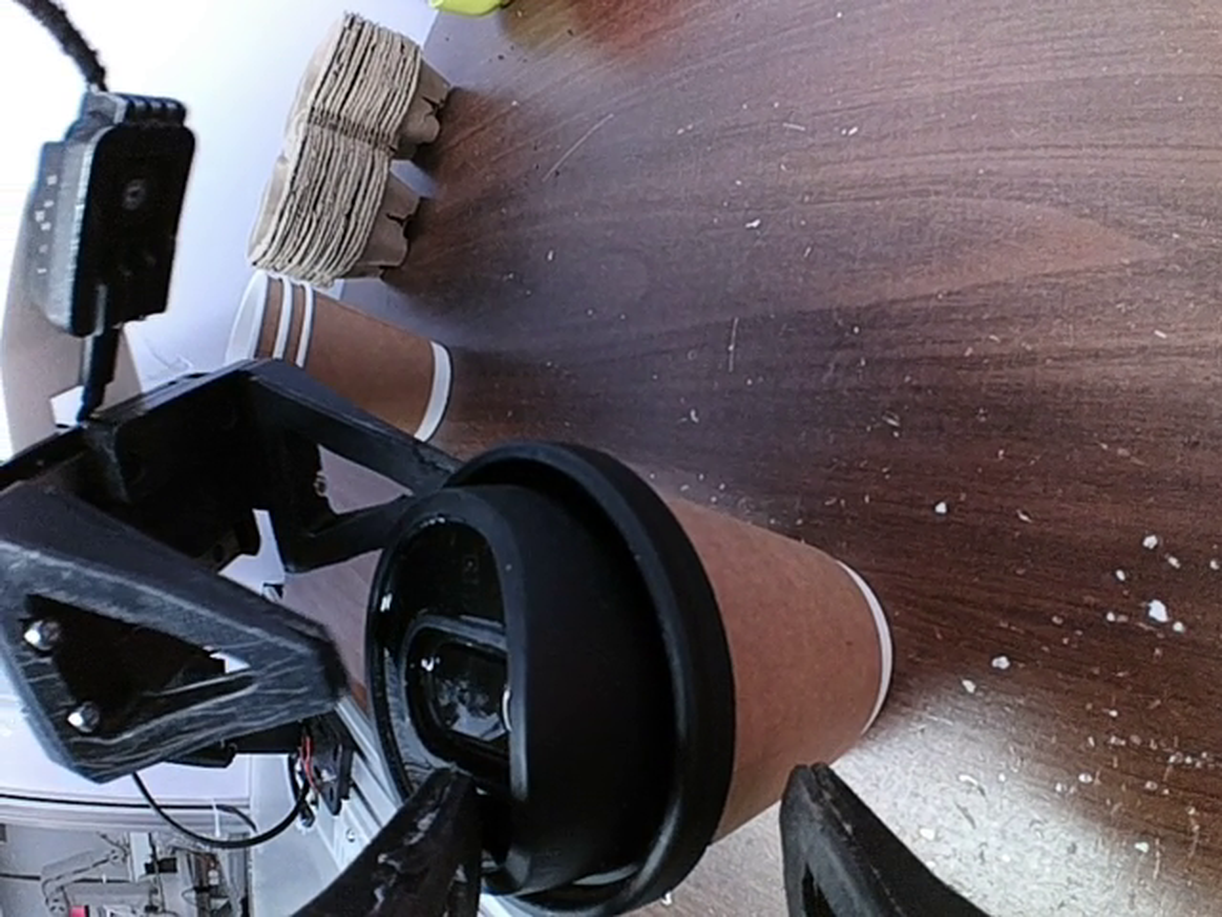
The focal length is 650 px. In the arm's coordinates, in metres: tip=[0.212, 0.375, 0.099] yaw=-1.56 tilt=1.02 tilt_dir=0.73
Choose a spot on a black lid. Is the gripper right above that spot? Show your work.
Black lid: pixel (548, 658)
Spot straight below the gripper: (630, 801)
Error right in the image: about 0.007 m, ignoring height (the point only appears left of the landing spot because of the viewpoint)
Error up in the image: about 0.024 m
Image right, in the arm's axes = (cos(yaw), sin(yaw)) = (cos(-1.56), sin(-1.56)) = (0.011, -1.000)
Image up, in the arm's axes = (-sin(yaw), cos(yaw)) = (1.000, 0.011)
Move = error right * image right + error up * image up = 0.007 * (0.011, -1.000) + 0.024 * (1.000, 0.011) = (0.024, -0.007) m
Goal = tip + move = (0.212, 0.375) + (0.024, -0.007) = (0.236, 0.368) m
Distance to move = sqrt(0.024^2 + (-0.007)^2) = 0.025 m
Lined up (within 0.02 m)? 0.025 >= 0.02, so no
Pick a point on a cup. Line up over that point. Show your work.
Cup: pixel (384, 367)
Spot straight below the gripper: (630, 801)
Error right in the image: about -0.225 m
Error up in the image: about 0.162 m
Image right, in the arm's axes = (cos(yaw), sin(yaw)) = (cos(-1.56), sin(-1.56)) = (0.011, -1.000)
Image up, in the arm's axes = (-sin(yaw), cos(yaw)) = (1.000, 0.011)
Move = error right * image right + error up * image up = -0.225 * (0.011, -1.000) + 0.162 * (1.000, 0.011) = (0.160, 0.227) m
Goal = tip + move = (0.212, 0.375) + (0.160, 0.227) = (0.372, 0.602) m
Distance to move = sqrt(0.160^2 + 0.227^2) = 0.278 m
Lined up already (within 0.02 m)? 0.278 >= 0.02, so no
